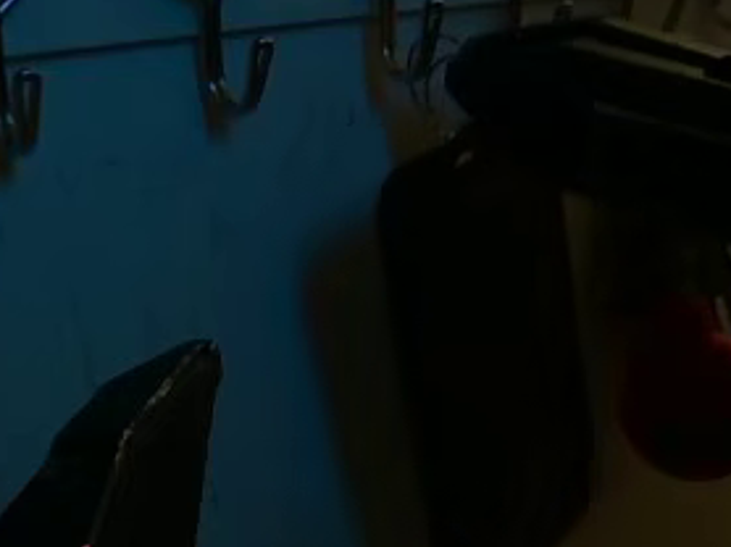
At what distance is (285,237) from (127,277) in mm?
33

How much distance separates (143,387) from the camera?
0.098m

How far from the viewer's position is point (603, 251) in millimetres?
269

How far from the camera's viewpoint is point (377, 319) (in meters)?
0.223

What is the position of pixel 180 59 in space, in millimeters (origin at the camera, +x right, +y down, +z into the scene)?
(-32, -37, 182)

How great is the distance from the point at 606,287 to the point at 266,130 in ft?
0.378

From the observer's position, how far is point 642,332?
271 millimetres

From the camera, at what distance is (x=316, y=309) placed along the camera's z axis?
21.1 centimetres

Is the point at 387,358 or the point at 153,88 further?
the point at 387,358

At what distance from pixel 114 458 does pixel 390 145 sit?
0.459 ft

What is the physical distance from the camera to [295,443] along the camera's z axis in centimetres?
21.3

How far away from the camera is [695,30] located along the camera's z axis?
0.280 metres

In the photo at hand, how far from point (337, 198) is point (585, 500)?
0.118 meters

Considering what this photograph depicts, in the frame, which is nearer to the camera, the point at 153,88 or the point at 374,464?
the point at 153,88

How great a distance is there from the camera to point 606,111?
17.2 centimetres

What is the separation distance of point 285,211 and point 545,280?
75 mm

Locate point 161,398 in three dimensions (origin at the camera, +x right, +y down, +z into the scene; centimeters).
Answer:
(-1.8, 1.1, 9.6)

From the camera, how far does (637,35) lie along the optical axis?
0.600 feet

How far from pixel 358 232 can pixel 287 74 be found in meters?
0.036

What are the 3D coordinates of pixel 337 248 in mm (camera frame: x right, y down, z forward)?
(-5, -5, 212)
